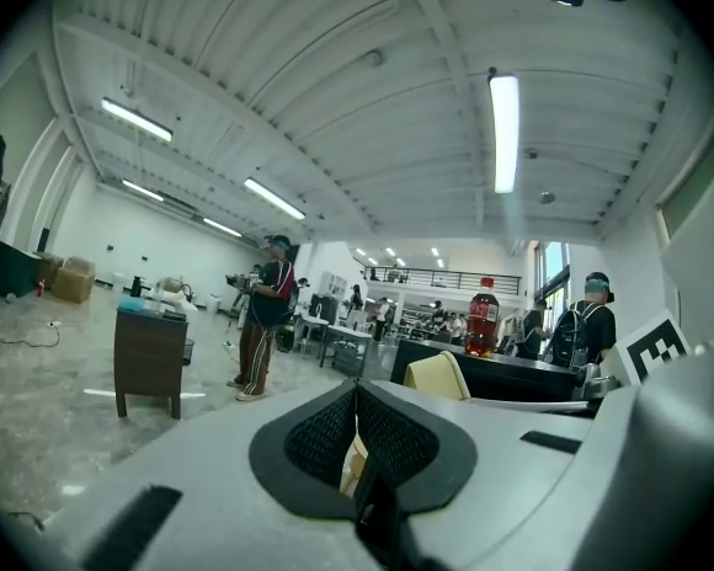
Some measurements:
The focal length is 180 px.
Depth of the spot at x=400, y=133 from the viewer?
The spot at x=400, y=133 sits about 4.5 ft away.
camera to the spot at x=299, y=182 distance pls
About 7.8 ft from the camera.
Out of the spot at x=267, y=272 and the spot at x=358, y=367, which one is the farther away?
The spot at x=358, y=367, by depth.
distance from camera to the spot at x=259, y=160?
Its depth is about 6.5 ft.
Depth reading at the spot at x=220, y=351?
6.8 ft from the camera.
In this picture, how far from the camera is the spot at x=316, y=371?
Approximately 8.2 ft.
